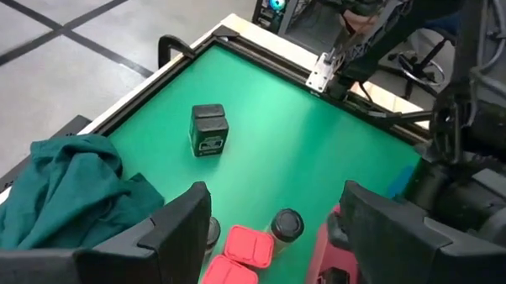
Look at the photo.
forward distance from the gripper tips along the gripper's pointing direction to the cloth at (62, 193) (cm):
22.8
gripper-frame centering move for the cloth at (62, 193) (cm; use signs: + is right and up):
(-26.6, -12.8)
